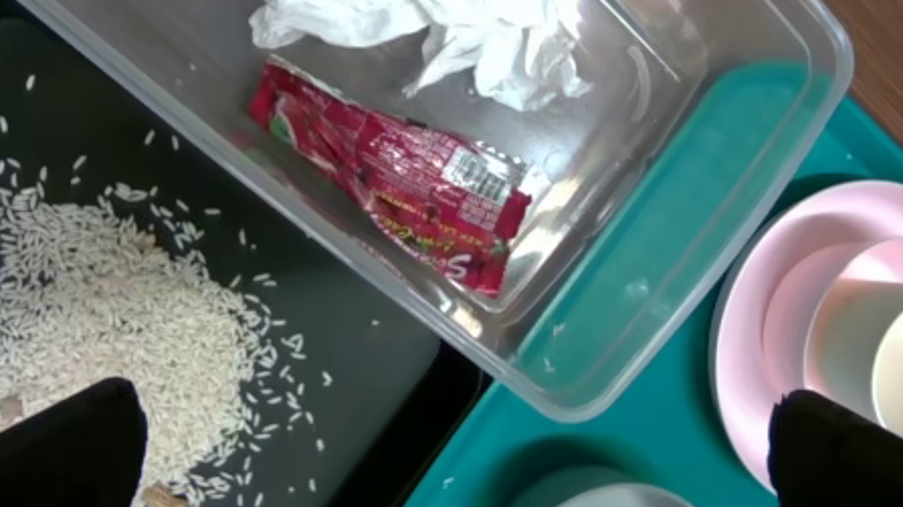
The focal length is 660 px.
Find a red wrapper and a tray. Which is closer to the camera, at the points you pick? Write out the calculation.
Red wrapper: at (433, 184), depth ≈ 30.6 cm
Tray: at (657, 437), depth ≈ 35.8 cm
Compare the depths: 30.6 < 35.8
Closer to the camera: red wrapper
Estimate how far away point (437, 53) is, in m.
0.278
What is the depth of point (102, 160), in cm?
28.6
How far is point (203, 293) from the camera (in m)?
0.299
